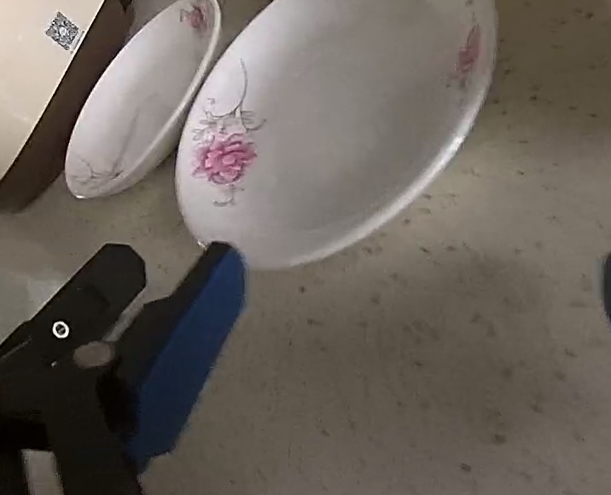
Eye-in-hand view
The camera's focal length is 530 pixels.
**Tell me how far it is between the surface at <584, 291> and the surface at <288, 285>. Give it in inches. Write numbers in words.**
five inches

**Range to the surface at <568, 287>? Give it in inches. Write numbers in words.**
six inches

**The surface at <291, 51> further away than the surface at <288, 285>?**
yes

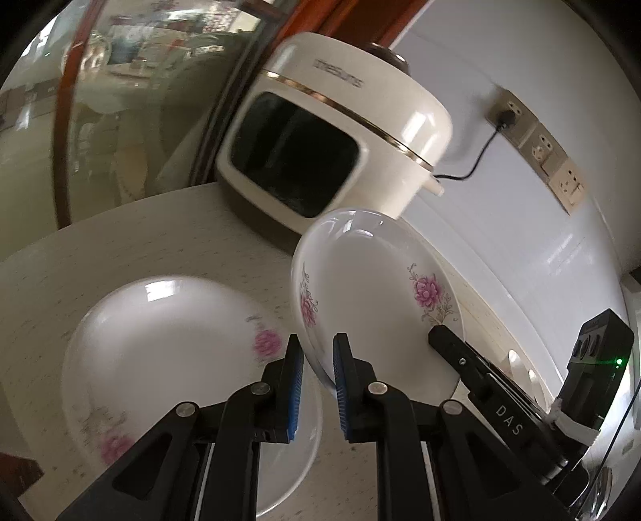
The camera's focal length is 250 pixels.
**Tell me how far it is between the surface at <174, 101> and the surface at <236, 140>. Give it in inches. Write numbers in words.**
nine inches

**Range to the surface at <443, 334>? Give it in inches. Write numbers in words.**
six inches

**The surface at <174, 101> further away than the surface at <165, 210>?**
yes

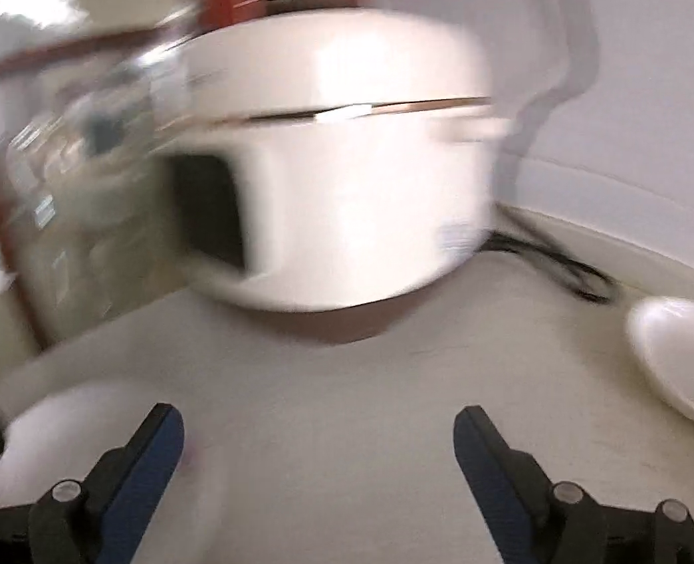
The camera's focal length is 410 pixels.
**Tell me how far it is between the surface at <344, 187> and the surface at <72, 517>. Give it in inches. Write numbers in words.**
nine inches

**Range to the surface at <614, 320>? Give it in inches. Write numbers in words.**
thirteen inches

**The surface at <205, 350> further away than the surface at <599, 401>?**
yes

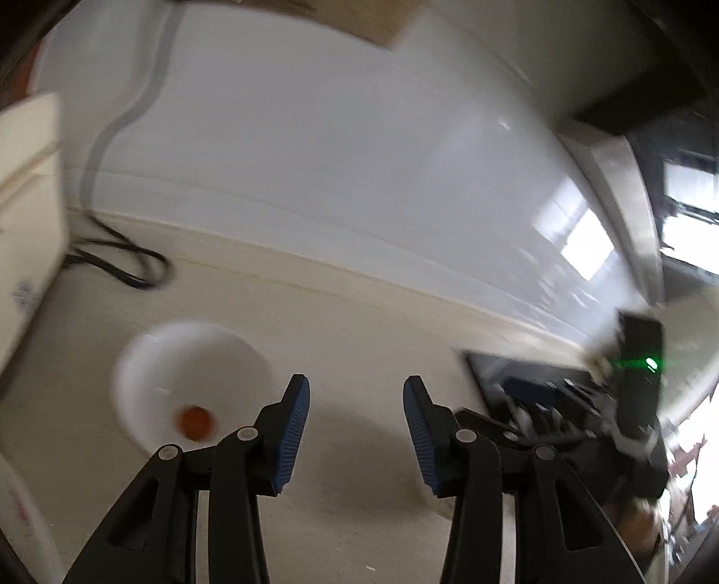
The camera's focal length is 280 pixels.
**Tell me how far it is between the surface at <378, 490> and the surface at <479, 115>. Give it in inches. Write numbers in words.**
seventeen inches

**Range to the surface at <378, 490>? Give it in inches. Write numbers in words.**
eight inches

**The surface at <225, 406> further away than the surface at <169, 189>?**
no

